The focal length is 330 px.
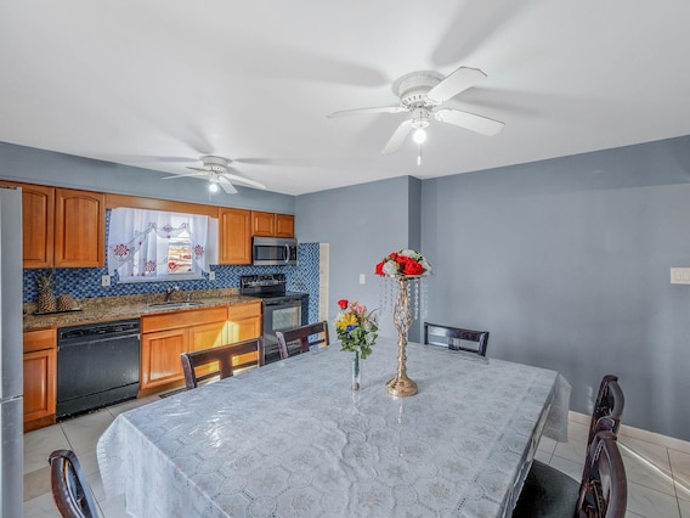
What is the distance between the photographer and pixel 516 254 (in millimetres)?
3091

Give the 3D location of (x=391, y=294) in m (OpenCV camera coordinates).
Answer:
(0.54, 0.41, 3.72)

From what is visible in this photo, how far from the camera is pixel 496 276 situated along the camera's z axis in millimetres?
3215

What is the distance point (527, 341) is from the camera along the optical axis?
300 cm

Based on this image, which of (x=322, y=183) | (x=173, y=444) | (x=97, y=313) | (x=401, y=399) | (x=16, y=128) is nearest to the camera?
(x=173, y=444)

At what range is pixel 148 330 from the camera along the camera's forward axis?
3283mm

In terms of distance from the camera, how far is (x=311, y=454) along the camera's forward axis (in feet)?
3.66

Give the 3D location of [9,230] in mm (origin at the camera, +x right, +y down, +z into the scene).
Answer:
(-1591, -136, 1642)

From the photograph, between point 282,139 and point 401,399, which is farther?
point 282,139

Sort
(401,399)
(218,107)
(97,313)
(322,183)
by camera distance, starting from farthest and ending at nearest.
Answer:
(322,183)
(97,313)
(218,107)
(401,399)

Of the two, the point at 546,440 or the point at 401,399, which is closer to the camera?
the point at 401,399

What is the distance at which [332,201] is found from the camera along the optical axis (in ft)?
14.4

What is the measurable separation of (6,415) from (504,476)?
2200 millimetres

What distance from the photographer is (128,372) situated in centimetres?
316

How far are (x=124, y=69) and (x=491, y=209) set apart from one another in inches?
120

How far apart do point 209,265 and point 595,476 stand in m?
4.08

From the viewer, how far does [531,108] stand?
195cm

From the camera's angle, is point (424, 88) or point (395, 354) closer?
point (424, 88)

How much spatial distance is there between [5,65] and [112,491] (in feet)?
6.45

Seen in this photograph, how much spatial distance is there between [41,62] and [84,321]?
6.83 feet

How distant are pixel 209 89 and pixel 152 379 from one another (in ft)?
9.30

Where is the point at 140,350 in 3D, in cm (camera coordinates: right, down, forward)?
(-193, 87, 322)

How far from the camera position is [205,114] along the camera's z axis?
2.15 meters
